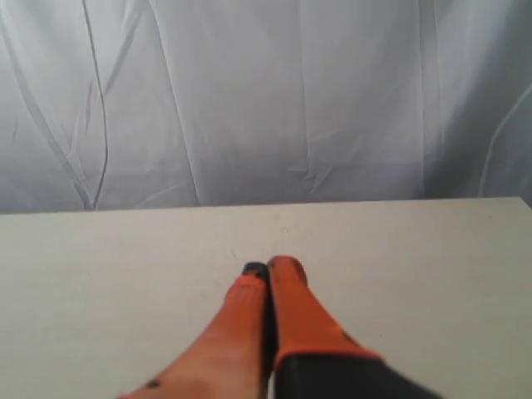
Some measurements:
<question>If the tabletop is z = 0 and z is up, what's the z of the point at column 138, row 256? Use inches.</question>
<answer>0.0</answer>
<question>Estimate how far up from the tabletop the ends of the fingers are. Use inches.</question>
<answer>12.3</answer>
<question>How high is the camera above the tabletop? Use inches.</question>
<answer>15.8</answer>
